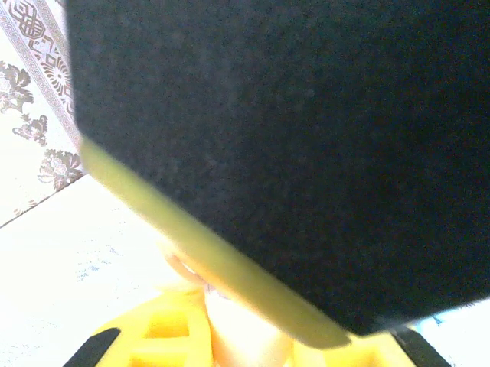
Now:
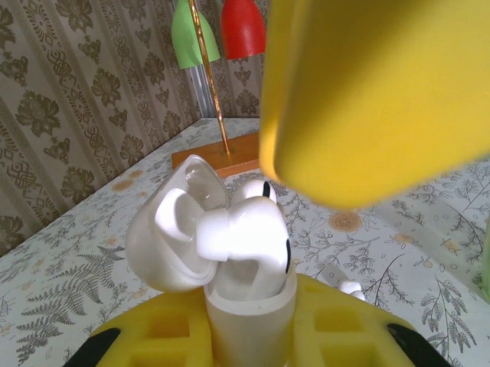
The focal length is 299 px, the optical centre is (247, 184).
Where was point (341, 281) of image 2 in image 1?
hidden
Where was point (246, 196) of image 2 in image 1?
moved
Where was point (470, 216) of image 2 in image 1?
out of view
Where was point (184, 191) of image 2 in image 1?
moved
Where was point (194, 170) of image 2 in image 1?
moved
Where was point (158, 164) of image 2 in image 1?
hidden
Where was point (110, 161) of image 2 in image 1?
hidden
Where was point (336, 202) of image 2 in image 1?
moved
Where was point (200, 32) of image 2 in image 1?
out of view
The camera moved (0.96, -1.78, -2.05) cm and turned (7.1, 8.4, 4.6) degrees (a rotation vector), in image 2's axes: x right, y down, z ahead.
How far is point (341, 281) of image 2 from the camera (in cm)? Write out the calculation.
In image 1: hidden, so can't triangulate
Depth by eye ~ 29.3 cm
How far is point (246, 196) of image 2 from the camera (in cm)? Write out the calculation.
In image 1: it moved, so can't triangulate
Depth by eye ~ 9.2 cm
